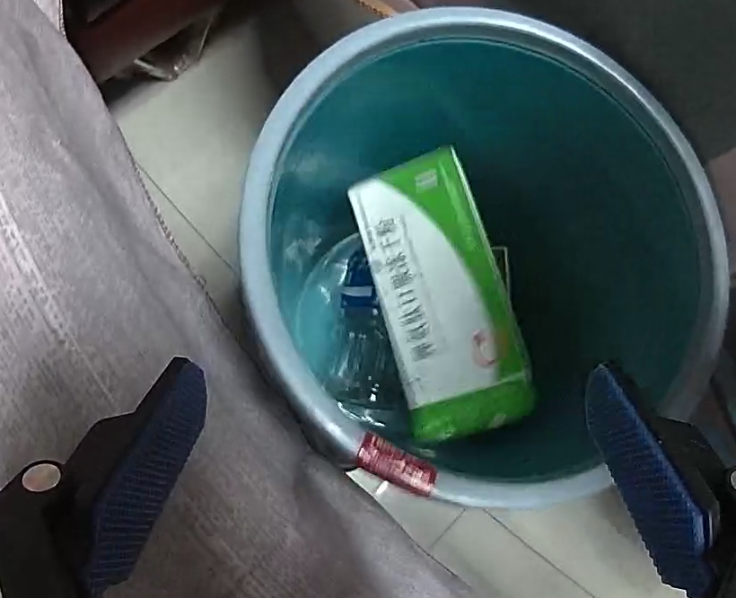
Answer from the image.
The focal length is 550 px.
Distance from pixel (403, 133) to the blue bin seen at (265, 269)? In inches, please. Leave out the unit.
6.2

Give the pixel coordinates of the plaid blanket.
Can't see any plaid blanket.

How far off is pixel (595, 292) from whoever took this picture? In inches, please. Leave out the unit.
13.3

